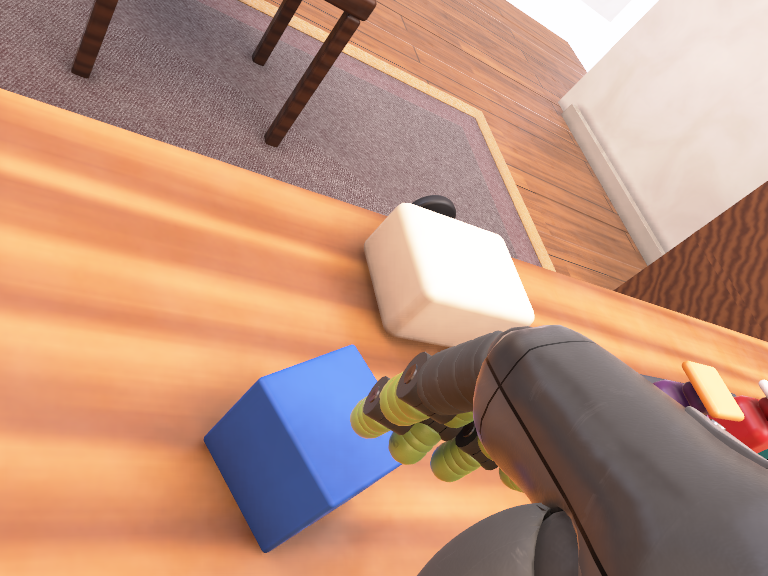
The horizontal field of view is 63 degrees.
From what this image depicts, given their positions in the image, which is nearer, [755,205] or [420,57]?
[755,205]

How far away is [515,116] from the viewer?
3.208m

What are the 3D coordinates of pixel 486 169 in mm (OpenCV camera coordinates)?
(419, -485, 2555)

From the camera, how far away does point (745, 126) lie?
287.3 cm

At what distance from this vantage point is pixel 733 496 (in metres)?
0.077

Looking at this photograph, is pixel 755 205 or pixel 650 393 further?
pixel 755 205

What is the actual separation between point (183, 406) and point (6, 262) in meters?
0.100

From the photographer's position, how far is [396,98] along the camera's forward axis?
2.418 metres

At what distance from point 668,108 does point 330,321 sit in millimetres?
3340

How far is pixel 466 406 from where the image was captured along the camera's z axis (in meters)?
0.161

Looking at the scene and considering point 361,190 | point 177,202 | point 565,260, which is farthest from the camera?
point 565,260

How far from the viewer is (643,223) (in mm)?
3128

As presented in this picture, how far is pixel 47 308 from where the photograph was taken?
275 mm

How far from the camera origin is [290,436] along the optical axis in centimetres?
24.2

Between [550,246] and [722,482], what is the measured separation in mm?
2536

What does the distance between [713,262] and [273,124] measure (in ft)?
4.893

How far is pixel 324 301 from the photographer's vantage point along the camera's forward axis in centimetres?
38.3

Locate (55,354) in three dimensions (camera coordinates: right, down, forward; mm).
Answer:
(-140, 28, 265)

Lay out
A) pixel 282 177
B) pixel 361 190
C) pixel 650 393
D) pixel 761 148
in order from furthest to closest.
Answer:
1. pixel 761 148
2. pixel 361 190
3. pixel 282 177
4. pixel 650 393

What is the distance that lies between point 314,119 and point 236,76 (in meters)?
0.266

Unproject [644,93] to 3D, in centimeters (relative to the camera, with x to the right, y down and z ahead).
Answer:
(139.5, -104.1, 334.4)

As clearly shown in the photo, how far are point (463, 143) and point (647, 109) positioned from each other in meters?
1.364

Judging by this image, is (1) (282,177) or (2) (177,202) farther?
(1) (282,177)
